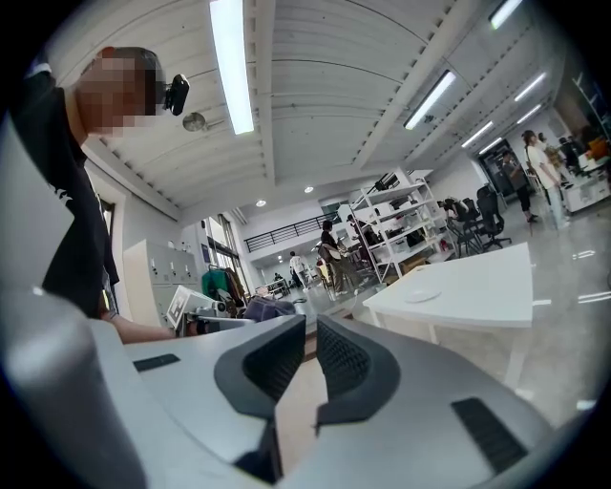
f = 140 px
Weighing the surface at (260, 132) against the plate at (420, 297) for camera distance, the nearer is the plate at (420, 297).
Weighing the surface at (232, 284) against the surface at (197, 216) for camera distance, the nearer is the surface at (197, 216).
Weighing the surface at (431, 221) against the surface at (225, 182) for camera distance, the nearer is the surface at (225, 182).
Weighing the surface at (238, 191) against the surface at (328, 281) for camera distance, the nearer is the surface at (238, 191).
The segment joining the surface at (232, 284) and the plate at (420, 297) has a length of 3.2 m.
